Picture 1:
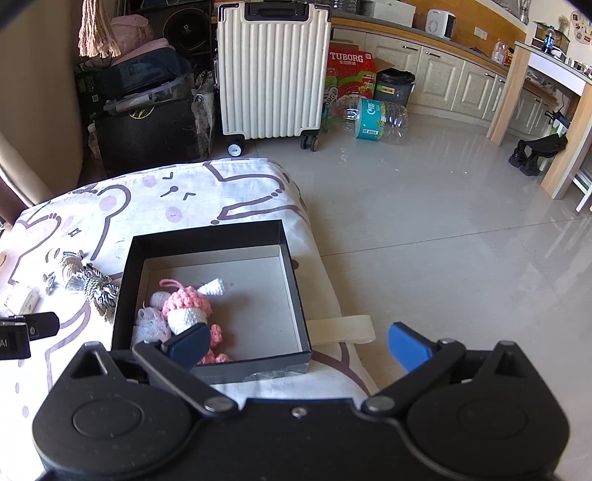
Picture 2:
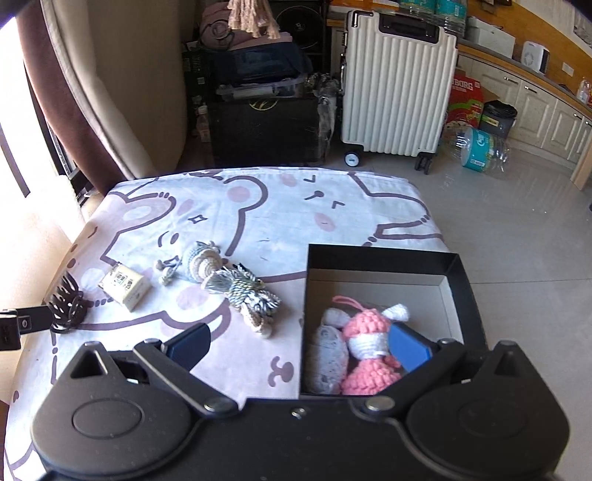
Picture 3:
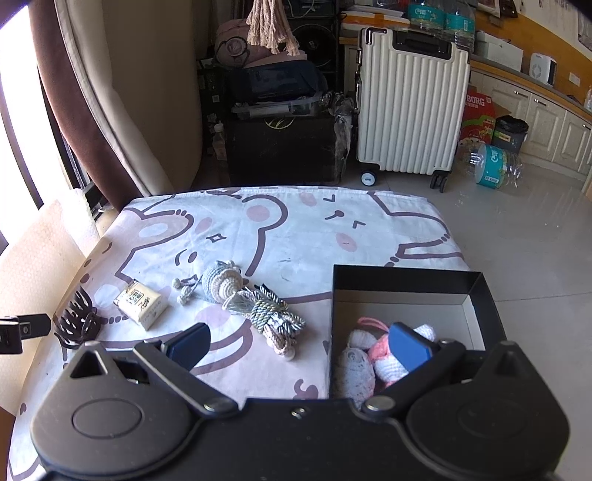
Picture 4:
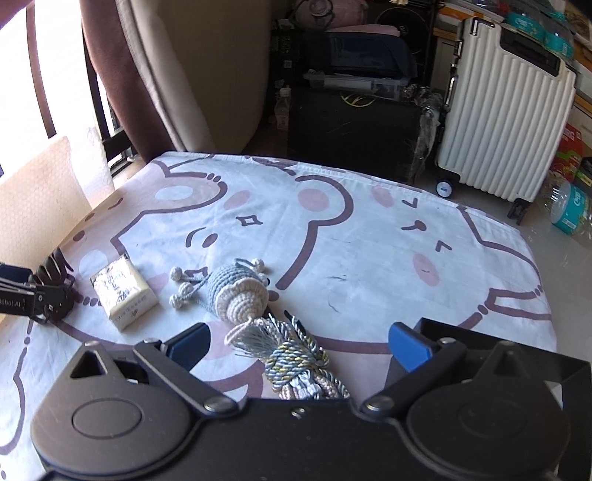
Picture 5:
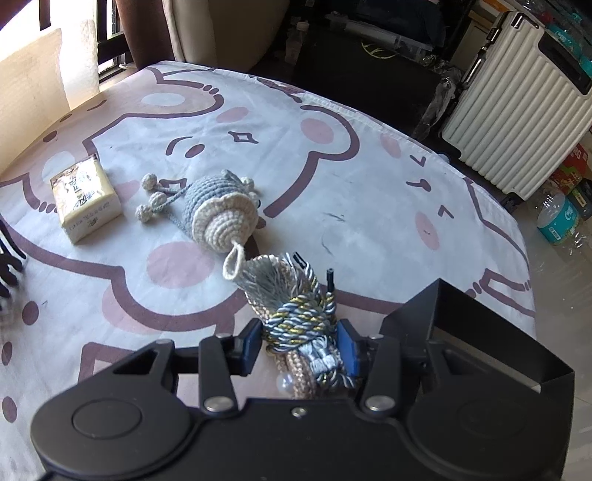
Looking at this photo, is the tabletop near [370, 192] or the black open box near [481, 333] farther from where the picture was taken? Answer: the tabletop
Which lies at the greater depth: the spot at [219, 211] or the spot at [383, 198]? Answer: the spot at [383, 198]
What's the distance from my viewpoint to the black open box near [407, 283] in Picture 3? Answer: approximately 32.5 cm
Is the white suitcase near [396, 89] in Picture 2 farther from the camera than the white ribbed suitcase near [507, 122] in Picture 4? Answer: yep
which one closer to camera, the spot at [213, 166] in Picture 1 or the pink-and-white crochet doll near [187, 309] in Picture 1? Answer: the pink-and-white crochet doll near [187, 309] in Picture 1
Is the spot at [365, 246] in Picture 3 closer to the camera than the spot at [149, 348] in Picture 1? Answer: nope
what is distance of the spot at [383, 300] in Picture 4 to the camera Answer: approximately 26.2 cm
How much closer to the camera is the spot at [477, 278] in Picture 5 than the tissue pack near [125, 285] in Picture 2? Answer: 7.6 cm
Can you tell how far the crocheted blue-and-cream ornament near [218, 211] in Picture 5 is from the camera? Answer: approximately 16.3 cm
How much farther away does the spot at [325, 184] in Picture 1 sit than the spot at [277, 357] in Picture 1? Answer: approximately 58.7 cm
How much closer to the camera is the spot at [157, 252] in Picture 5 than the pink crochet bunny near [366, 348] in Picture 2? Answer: 7.8 cm
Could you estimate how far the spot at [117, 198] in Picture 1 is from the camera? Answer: approximately 46.0 cm
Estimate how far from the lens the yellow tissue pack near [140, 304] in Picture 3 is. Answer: approximately 32.9 cm
